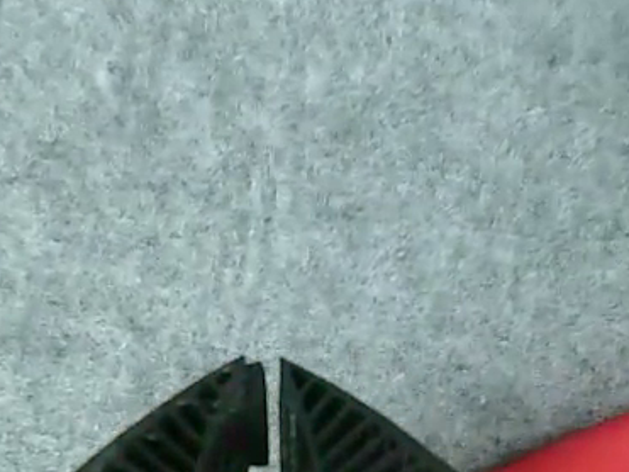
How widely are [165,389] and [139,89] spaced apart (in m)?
0.10

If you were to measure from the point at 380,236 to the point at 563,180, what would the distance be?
58 mm

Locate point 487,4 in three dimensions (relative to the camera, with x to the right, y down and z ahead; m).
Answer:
(0.049, -0.066, 0.223)

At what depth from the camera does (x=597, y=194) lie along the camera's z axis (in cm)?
23.9

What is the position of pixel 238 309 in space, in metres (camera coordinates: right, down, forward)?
(-0.024, 0.023, 0.244)

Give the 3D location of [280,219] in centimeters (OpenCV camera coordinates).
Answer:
(-1.0, -0.5, 23.7)

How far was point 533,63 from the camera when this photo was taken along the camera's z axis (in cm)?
22.7

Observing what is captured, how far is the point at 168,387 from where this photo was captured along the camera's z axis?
0.25 m

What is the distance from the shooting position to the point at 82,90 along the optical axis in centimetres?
22.3

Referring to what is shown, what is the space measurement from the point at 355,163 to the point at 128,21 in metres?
0.08

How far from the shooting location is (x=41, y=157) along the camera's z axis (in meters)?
0.23

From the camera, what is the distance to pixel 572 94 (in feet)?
0.75

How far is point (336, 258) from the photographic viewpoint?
0.792 ft

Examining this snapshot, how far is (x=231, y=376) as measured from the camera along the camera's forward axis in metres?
0.13

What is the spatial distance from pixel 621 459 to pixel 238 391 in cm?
18.2

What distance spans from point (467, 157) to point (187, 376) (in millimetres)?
113

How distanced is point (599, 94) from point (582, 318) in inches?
2.84

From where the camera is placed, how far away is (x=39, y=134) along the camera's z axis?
22.6cm
